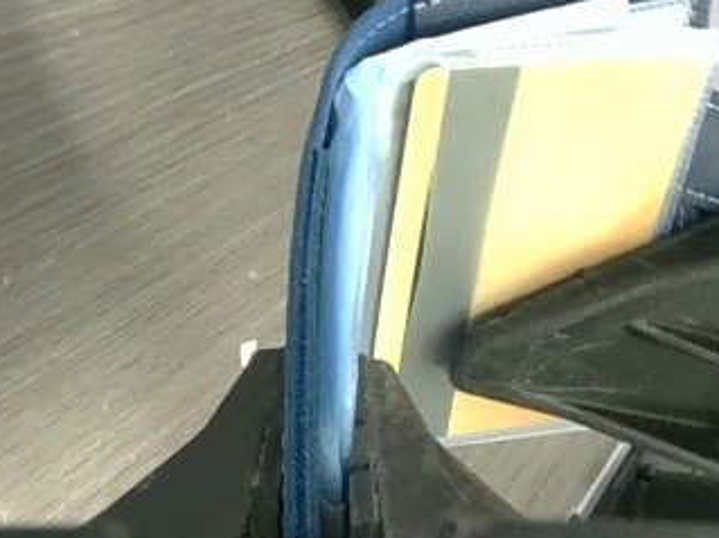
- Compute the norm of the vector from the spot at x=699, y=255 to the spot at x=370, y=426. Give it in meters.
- 0.101 meters
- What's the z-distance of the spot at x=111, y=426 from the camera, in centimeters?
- 28.8 centimeters
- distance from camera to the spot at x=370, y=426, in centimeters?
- 10.8 centimeters
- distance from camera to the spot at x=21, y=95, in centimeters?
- 27.0 centimeters
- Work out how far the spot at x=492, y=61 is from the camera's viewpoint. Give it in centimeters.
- 15.4 centimeters
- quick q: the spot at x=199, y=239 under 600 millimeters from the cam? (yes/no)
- Yes
